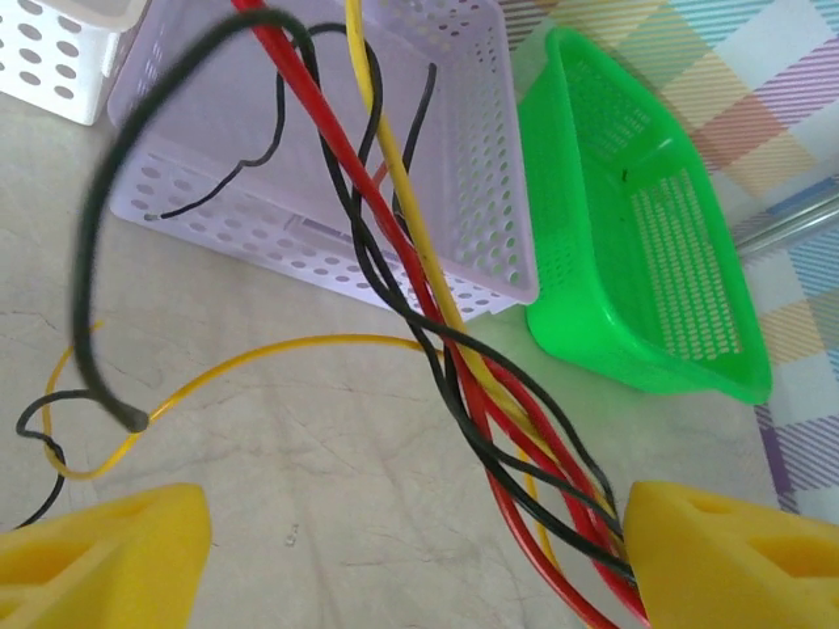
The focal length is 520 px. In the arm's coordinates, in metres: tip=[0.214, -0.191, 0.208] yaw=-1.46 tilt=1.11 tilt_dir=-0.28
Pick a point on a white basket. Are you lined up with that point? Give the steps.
White basket: at (278, 219)
Going straight down, the gripper lands at: (149, 572)
Error right in the image ≈ 0.010 m
Error up in the image ≈ 0.159 m
Image right, in the arm's axes = (cos(yaw), sin(yaw)) = (cos(-1.46), sin(-1.46)) = (0.111, -0.994)
Image up, in the arm's axes = (-sin(yaw), cos(yaw)) = (0.994, 0.111)
Move = error right · image right + error up · image up = 0.010 · (0.111, -0.994) + 0.159 · (0.994, 0.111) = (0.159, 0.008) m
Goal = tip + move = (0.214, -0.191) + (0.159, 0.008) = (0.373, -0.183) m
Distance to move = √(0.159² + 0.008²) = 0.159 m
Lined up (within 0.02 m)? 0.159 ≥ 0.02, so no
